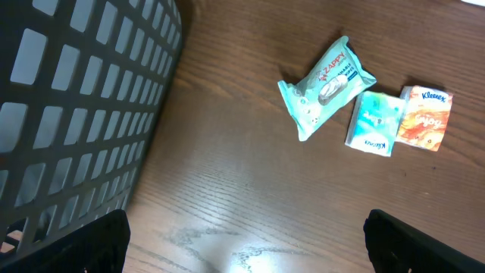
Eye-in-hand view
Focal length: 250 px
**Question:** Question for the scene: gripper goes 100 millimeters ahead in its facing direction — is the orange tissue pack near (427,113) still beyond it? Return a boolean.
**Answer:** True

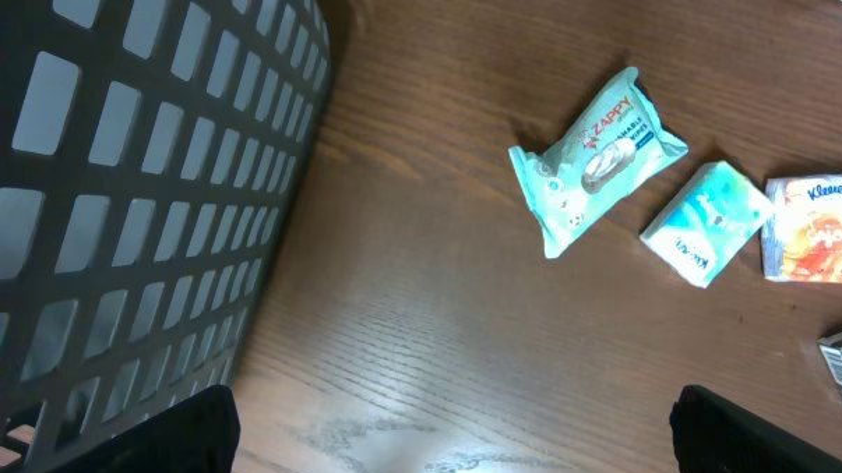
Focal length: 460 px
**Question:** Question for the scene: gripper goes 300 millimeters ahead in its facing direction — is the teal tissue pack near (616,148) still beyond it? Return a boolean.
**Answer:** False

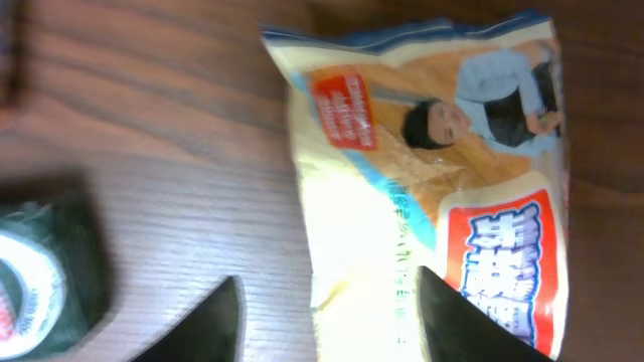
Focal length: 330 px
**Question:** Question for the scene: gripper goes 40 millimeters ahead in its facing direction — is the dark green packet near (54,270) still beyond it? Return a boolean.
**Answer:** False

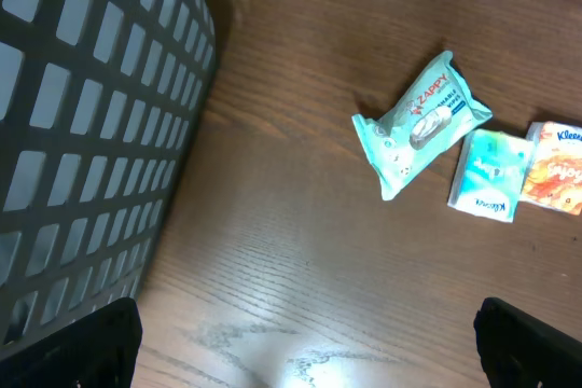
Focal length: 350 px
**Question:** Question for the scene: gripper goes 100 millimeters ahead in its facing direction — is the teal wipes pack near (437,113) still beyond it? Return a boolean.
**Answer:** True

